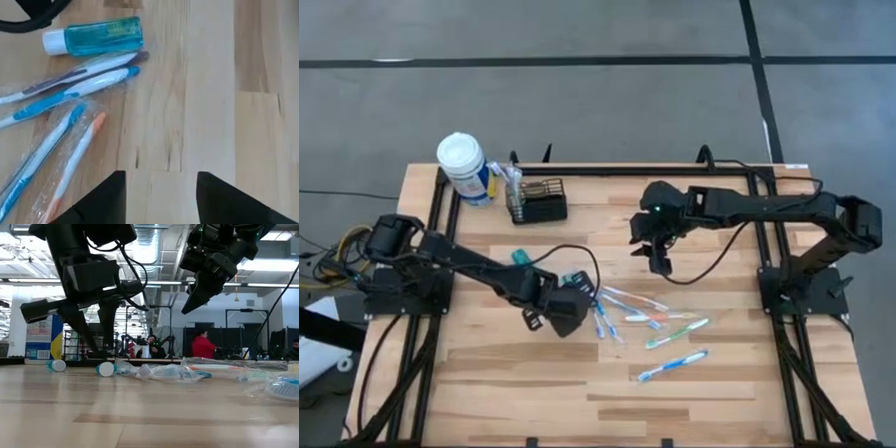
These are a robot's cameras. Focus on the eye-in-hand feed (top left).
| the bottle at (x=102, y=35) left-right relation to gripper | left |
